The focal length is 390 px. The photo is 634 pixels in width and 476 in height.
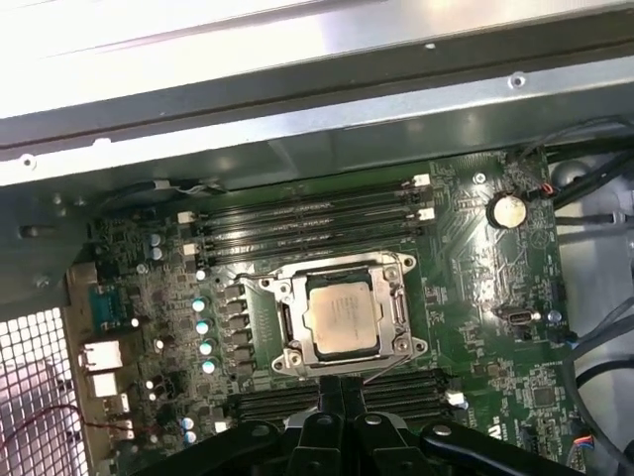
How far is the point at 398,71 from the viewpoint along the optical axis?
0.343ft

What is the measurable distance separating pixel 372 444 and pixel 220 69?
0.866 feet

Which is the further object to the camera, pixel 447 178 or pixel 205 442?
pixel 447 178

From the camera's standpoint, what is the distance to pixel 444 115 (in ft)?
0.363

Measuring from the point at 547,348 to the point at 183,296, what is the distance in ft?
0.789

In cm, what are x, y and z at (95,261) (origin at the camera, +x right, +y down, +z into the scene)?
(-13.9, 1.2, 24.8)

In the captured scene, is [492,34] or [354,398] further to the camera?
[354,398]

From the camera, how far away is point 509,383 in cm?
25.4

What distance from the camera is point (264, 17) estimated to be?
277 millimetres

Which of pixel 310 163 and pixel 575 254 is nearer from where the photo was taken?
pixel 310 163

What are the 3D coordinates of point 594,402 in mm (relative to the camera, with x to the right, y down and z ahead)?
(190, 108, 263)

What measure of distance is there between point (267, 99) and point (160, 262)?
188 mm

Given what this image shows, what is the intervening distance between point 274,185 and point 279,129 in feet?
0.463

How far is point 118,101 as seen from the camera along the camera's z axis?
10.9cm

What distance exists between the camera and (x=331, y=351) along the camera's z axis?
251 mm

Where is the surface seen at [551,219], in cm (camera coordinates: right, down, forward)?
(15.1, -1.5, 24.8)

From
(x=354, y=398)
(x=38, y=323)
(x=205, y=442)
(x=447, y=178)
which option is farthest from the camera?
(x=447, y=178)

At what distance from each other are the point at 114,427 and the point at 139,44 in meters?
0.264

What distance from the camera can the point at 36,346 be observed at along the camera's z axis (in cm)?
20.8

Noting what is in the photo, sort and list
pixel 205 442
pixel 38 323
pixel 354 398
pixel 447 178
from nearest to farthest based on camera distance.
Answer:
pixel 205 442
pixel 354 398
pixel 38 323
pixel 447 178

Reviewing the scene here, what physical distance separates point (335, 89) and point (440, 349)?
0.658ft

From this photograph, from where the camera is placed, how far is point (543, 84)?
0.104m

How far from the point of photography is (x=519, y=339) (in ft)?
0.827
